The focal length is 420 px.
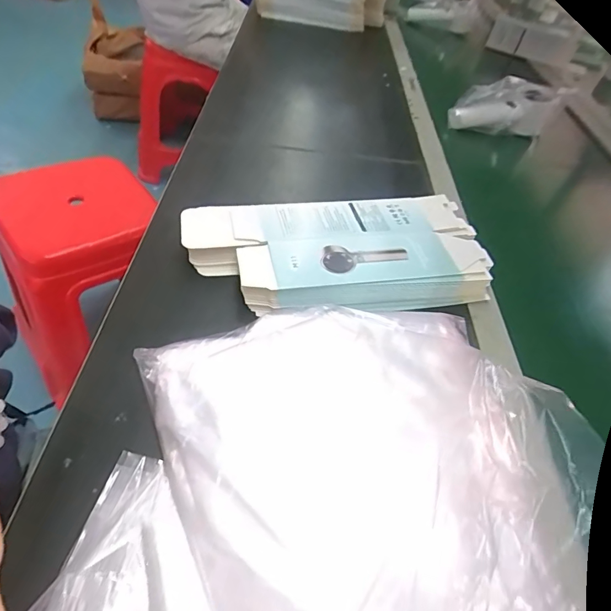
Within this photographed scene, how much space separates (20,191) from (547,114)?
36.39 inches

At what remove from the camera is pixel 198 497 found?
243 mm

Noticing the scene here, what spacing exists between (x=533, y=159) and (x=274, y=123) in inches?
18.83

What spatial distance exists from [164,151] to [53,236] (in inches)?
32.33

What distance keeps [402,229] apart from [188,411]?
258 millimetres

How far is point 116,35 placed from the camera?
62.64 inches

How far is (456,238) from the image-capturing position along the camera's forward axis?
0.408 metres

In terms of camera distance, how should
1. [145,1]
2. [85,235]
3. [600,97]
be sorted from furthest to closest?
[145,1]
[600,97]
[85,235]

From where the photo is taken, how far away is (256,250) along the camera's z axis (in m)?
0.372

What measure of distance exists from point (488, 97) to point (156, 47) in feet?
3.520

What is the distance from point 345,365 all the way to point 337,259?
0.378ft

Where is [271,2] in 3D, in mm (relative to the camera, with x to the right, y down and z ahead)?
(-64, -576, 803)

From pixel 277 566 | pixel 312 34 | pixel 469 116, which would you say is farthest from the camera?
pixel 312 34

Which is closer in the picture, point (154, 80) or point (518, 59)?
point (518, 59)

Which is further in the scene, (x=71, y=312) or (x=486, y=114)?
(x=71, y=312)

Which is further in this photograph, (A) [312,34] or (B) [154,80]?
(B) [154,80]

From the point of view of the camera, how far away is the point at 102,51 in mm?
1493

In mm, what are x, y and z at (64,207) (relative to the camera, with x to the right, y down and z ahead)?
(-452, -185, 792)

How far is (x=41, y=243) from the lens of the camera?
0.722 metres

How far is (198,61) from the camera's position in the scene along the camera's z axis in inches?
48.23

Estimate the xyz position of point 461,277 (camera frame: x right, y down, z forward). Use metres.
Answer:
(0.137, -0.025, 0.372)

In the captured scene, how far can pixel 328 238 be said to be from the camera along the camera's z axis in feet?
1.265

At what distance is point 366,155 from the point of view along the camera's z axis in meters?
0.550
